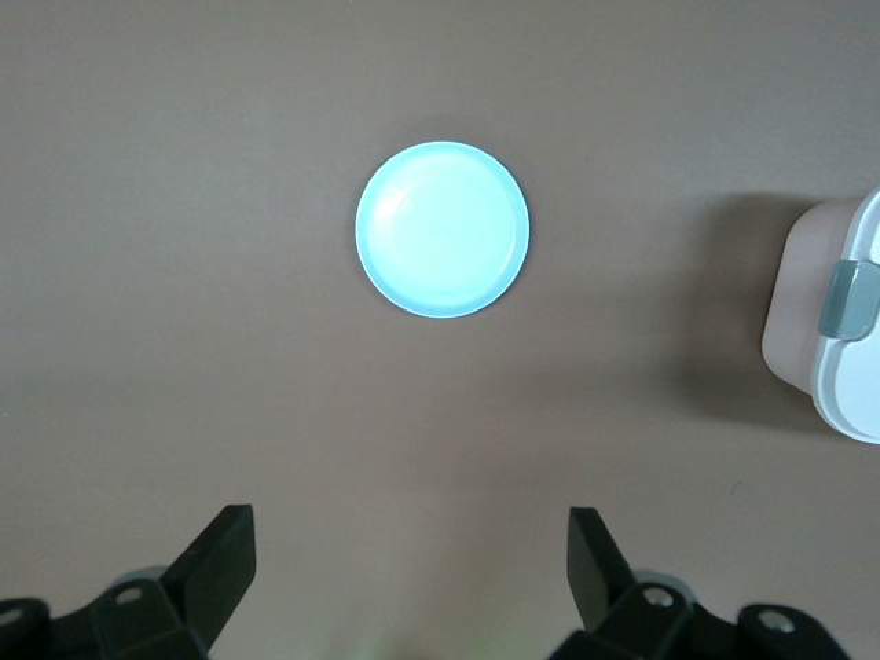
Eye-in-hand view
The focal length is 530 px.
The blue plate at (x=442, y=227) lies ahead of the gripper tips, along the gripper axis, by 42.5 cm.
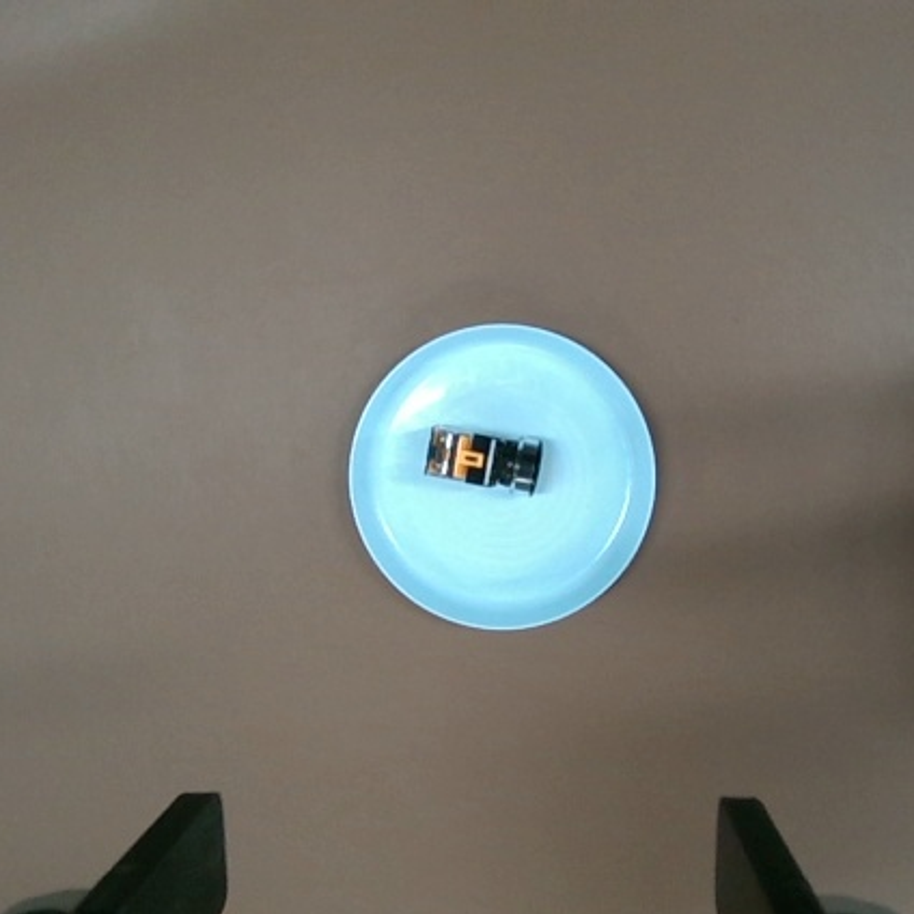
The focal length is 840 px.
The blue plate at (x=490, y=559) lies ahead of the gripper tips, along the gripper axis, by 36.2 cm.
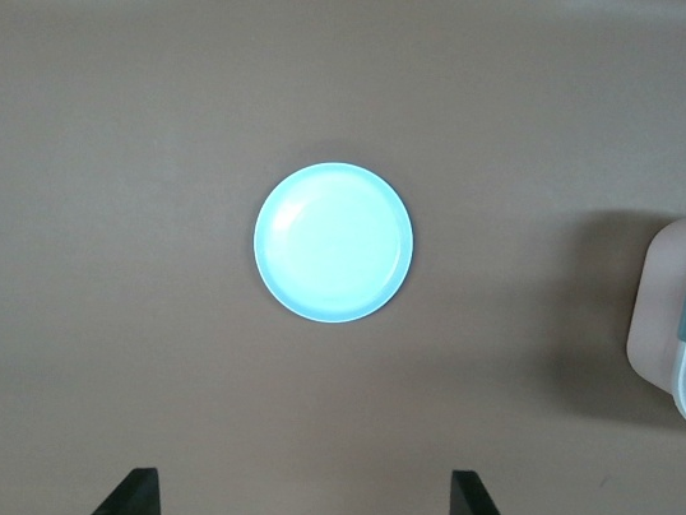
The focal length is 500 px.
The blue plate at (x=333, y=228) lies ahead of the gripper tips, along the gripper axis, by 43.1 cm.
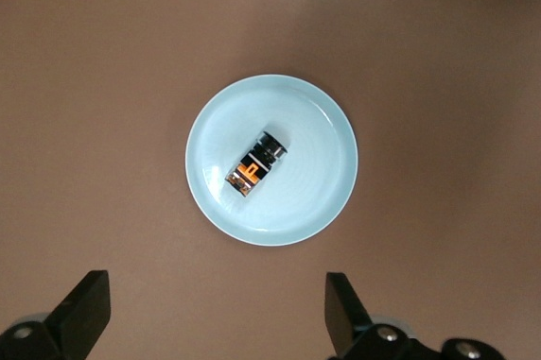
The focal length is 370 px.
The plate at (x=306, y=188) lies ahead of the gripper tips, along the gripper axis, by 24.3 cm.
